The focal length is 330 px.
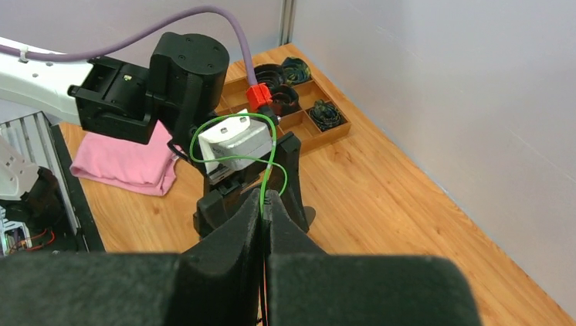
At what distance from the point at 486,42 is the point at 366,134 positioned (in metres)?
0.358

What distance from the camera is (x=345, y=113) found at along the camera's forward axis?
36.20 inches

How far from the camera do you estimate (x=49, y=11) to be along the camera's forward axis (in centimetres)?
66.6

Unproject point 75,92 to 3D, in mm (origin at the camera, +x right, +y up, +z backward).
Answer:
(-212, 70, -321)

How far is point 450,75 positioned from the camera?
26.18 inches

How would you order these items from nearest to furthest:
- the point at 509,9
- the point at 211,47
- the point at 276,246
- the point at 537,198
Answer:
the point at 276,246, the point at 211,47, the point at 509,9, the point at 537,198

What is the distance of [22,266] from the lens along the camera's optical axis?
1.28 inches

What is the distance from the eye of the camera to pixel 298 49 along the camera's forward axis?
105.8cm

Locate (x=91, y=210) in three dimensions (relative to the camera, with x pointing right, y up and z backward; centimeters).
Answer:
(-41.2, -9.9, -68.3)

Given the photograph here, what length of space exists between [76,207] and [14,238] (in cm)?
11.6

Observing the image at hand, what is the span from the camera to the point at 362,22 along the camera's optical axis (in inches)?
31.46

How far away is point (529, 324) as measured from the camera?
65.0cm

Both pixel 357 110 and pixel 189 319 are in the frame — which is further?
pixel 357 110

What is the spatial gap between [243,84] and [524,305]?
2.634 ft

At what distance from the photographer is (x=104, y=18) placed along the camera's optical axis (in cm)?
73.7

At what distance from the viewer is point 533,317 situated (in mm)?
659

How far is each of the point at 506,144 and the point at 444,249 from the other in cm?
25.0

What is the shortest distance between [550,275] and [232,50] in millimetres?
954

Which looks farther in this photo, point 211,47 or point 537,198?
point 537,198

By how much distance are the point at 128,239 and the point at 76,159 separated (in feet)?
0.729

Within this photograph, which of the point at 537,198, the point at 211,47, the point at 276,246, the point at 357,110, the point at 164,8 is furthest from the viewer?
the point at 357,110

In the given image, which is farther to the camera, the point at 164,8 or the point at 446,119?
the point at 164,8

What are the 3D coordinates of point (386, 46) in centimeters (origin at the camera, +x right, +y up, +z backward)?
(22.8, 27.0, -76.7)
